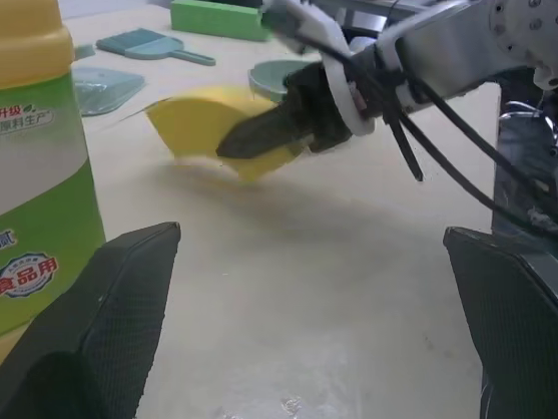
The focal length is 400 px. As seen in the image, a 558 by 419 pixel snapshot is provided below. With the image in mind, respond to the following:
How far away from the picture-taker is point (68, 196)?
0.155 metres

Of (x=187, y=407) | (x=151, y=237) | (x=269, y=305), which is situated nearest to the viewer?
(x=151, y=237)

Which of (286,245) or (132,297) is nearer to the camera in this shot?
(132,297)

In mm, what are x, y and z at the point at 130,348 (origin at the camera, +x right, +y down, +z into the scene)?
(-27, 25, 71)

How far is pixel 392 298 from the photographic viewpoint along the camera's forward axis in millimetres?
262

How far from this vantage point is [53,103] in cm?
13.3

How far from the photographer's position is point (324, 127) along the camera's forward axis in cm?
28.0

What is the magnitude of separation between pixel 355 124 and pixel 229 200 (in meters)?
0.117

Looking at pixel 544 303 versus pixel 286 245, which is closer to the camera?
pixel 544 303

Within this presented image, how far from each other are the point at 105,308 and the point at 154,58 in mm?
604

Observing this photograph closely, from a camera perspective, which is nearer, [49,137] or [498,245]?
[498,245]

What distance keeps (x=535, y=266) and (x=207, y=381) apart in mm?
173

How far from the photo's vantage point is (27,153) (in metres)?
0.135

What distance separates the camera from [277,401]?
19.7 cm

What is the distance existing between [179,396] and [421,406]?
12.5cm

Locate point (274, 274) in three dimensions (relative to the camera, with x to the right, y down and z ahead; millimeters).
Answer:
(-3, 43, 264)

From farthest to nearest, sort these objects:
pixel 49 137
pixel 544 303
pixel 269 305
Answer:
pixel 269 305, pixel 49 137, pixel 544 303

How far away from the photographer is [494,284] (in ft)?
0.256

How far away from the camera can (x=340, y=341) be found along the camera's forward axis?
230 mm

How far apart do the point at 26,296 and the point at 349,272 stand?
18.9 centimetres

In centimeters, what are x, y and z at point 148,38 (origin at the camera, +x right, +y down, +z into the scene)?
(-21.0, -27.6, 64.0)

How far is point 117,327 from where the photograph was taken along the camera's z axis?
0.216 feet

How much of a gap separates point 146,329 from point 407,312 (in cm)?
21.1
